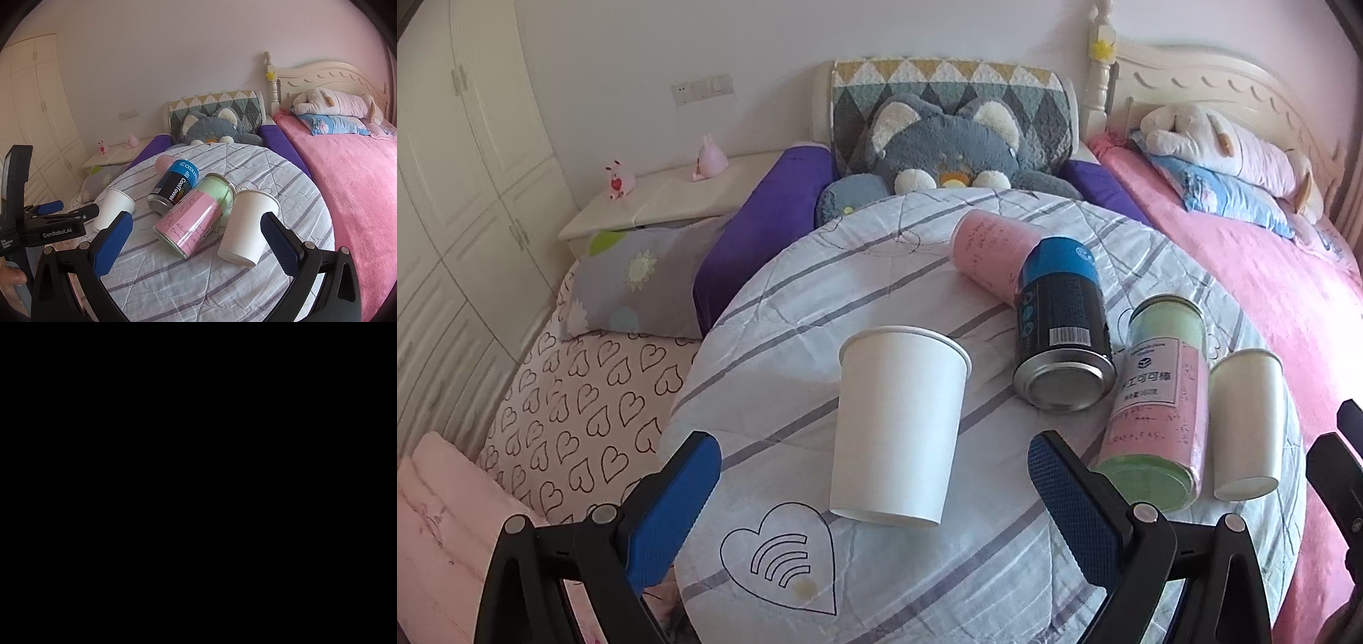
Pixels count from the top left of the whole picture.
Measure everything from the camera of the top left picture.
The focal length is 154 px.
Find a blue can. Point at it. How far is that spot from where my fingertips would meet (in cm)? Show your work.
Where the fingertips would meet: at (197, 212), depth: about 12.9 cm
Blue can: at (174, 188), depth: about 26.5 cm
Forward = object depth - fingertip depth = 26.5 - 12.9 = 13.6 cm
Right of the fingertips: about -3.7 cm
Down from the fingertips: about -0.5 cm
Straight-line distance = sqrt(forward^2 + right^2 + down^2) = sqrt(13.6^2 + (-3.7)^2 + (-0.5)^2) = 14.1 cm
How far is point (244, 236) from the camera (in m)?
0.16
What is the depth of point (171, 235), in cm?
17.7
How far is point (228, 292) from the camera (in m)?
0.14
